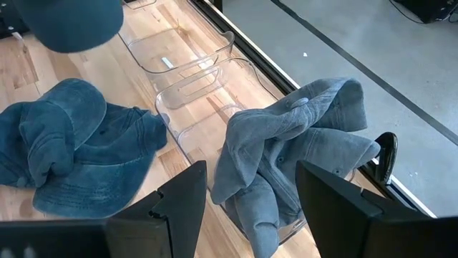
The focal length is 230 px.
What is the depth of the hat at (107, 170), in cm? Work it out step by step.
Actual span ≈ 10.7 cm
Opposite edges: (79, 148), (135, 193)
Span in pixels = √((135 - 79)² + (193 - 148)²) = 72 px
Distance = focal length × actual span / span in pixels = 230 × 10.7 / 72 = 34.2 cm
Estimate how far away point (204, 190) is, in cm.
9.8
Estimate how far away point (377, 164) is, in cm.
38.2
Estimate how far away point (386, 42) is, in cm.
196.7
